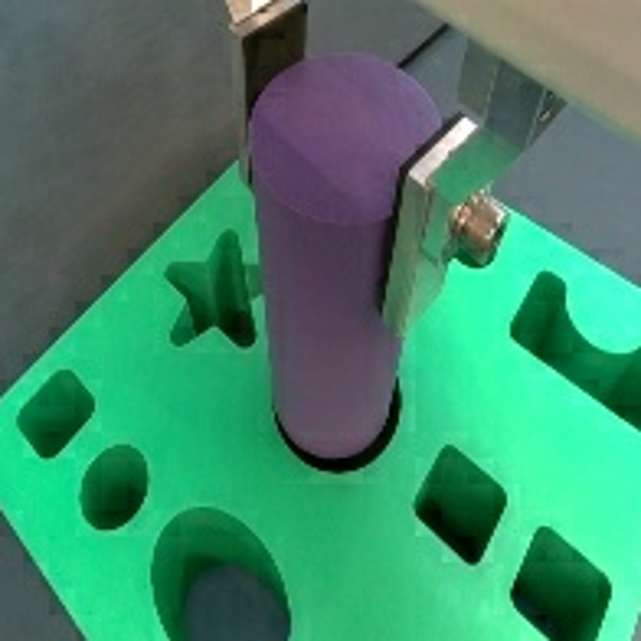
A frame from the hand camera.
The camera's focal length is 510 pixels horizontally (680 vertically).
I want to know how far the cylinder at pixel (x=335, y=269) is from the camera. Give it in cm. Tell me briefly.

The camera is 12 centimeters from the cylinder at pixel (x=335, y=269).

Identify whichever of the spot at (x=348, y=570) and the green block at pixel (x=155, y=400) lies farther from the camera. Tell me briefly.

Looks like the green block at pixel (x=155, y=400).

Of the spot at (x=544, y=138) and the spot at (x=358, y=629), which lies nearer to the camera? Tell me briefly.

It's the spot at (x=358, y=629).

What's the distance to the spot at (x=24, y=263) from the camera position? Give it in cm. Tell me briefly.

Roughly 26 centimeters from the viewpoint.

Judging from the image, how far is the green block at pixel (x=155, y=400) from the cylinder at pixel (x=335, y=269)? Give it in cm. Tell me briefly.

Close to 11 centimeters.

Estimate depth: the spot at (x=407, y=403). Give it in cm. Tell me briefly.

It's about 20 centimeters away.

